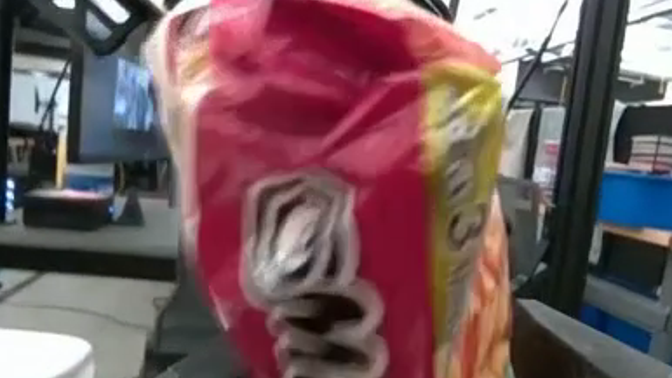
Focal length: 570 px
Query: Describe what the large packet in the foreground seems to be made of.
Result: It seems to be made of thin, shiny plastic film.
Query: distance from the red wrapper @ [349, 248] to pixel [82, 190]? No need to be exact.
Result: Roughly 1102 millimetres in a straight line.
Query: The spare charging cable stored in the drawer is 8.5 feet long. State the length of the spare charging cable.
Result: 8.5 feet
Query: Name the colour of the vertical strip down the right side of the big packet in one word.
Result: Yellow
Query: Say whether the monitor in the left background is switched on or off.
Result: Switched on
